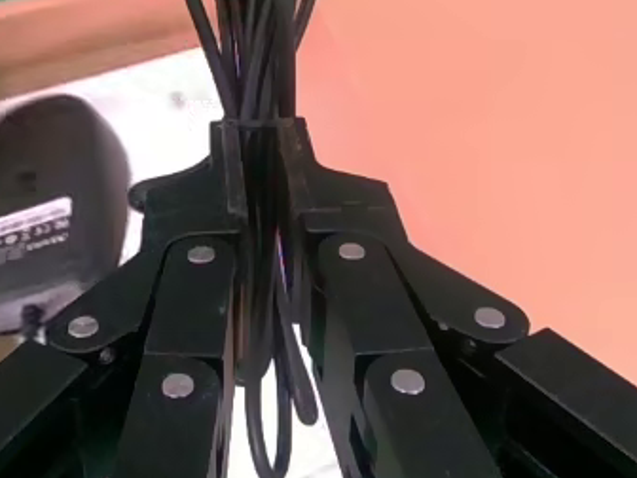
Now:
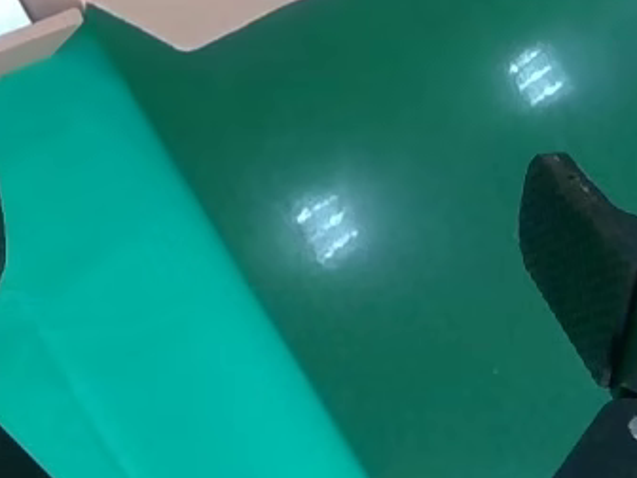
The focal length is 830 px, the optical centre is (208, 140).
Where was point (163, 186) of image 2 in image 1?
out of view
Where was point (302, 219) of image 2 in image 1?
out of view
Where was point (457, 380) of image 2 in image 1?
out of view
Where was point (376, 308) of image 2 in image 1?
out of view
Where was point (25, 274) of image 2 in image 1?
out of view
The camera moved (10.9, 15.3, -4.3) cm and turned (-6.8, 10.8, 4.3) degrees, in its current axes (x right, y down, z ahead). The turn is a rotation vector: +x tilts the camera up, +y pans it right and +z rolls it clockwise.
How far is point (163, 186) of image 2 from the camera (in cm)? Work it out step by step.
Same point in image 1: out of view, so can't triangulate
Depth by eye ≈ 42.9 cm
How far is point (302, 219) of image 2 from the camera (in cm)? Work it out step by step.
Same point in image 1: out of view, so can't triangulate
Depth by eye ≈ 46.3 cm
